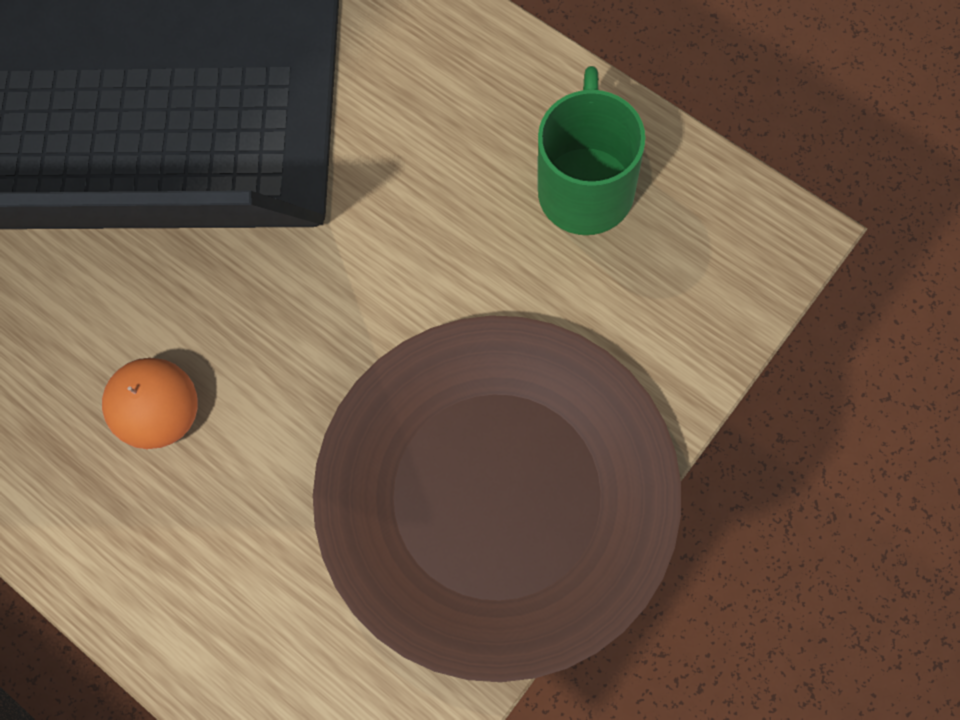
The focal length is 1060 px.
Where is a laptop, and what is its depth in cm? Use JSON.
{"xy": [165, 113], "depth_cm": 82.7}
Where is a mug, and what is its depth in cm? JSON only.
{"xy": [589, 152], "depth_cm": 80.8}
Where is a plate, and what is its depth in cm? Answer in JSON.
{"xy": [497, 498], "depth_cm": 73.5}
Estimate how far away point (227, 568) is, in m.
0.734
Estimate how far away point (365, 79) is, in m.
0.842
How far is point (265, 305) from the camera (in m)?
0.790
